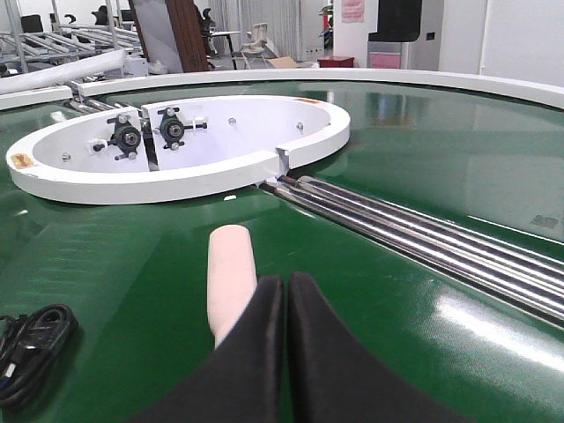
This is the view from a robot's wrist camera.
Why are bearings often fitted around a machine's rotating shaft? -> Bearings support the shaft and reduce friction so that it can turn smoothly.
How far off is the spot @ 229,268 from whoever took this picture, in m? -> The camera is 0.345 meters from the spot @ 229,268.
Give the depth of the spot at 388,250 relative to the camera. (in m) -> Around 0.467 meters.
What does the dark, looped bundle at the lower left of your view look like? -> It looks like a coiled black cable.
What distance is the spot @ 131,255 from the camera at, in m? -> Maybe 0.487 meters.
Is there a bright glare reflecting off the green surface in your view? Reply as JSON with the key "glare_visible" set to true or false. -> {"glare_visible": true}
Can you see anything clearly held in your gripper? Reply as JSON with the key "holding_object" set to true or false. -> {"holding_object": false}
